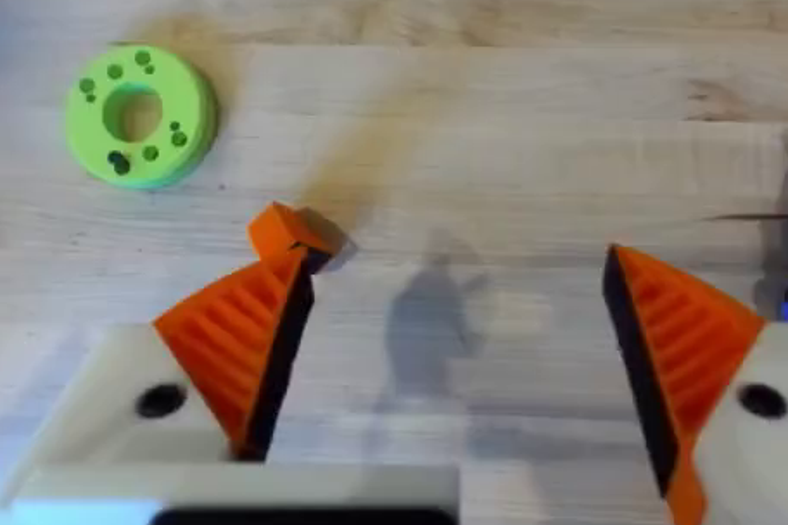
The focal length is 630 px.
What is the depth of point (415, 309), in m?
0.384
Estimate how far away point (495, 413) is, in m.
0.375
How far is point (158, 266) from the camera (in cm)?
39.4
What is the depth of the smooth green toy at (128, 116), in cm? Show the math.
Physical size ≈ 9.0 cm
Edge pixels: (66, 116), (215, 116)
Size in the image = 215 − 66 = 149 px
Distance from the camera = focal length × physical size / size in the image = 630 × 9.0 / 149 = 38.1 cm
